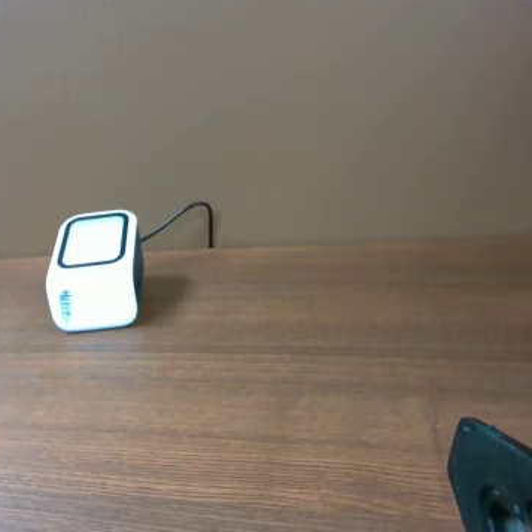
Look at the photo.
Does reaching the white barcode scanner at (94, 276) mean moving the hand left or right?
left

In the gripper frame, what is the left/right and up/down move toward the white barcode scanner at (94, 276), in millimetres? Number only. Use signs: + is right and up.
[-124, -140]

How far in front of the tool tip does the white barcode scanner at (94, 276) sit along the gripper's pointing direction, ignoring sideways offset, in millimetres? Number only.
358

